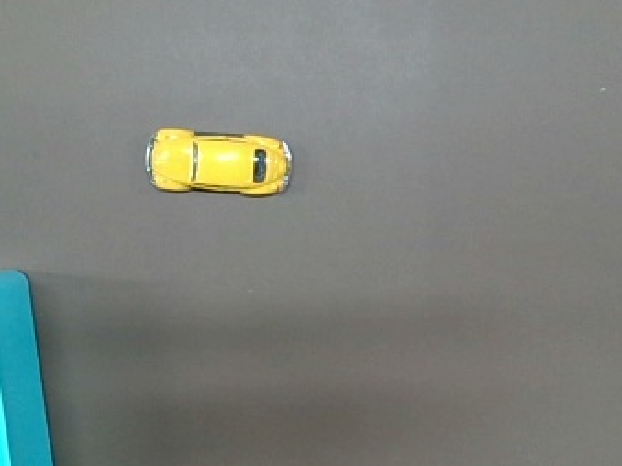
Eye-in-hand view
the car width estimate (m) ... 0.04
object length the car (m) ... 0.11
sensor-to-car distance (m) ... 0.54
